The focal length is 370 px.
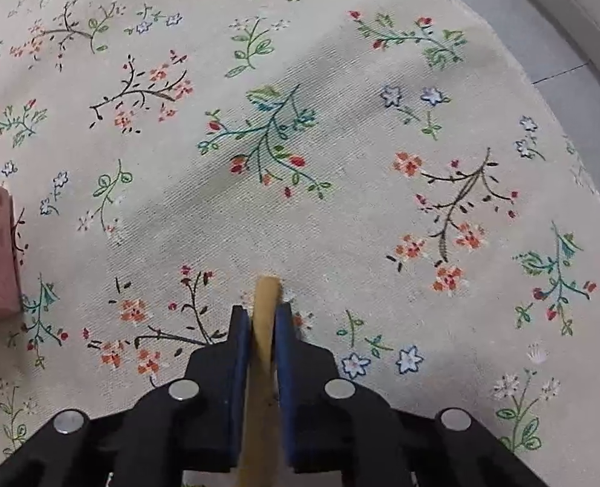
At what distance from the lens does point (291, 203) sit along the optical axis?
137mm

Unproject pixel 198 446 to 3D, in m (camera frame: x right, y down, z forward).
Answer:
(-0.019, 0.041, 0.065)

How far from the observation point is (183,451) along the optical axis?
65 millimetres

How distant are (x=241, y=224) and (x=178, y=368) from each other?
0.059 metres

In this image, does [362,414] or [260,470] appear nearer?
[362,414]

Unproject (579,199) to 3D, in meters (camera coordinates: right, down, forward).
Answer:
(0.123, -0.017, 0.128)

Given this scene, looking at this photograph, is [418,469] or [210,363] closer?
[418,469]

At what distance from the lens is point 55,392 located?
0.126 metres

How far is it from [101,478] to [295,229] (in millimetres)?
101

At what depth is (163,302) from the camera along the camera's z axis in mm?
131

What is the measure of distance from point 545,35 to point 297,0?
0.563 m

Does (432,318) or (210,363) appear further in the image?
(432,318)

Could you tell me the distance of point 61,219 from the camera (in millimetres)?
144

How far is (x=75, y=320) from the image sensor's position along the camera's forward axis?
0.132 meters

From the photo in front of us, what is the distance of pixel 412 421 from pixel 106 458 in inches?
2.64

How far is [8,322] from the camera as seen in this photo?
0.443 feet

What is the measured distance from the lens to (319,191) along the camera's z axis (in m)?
0.137

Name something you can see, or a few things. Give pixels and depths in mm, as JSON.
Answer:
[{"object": "wooden chopstick", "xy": [254, 438], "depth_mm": 113}, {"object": "round table", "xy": [329, 99], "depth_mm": 142}]
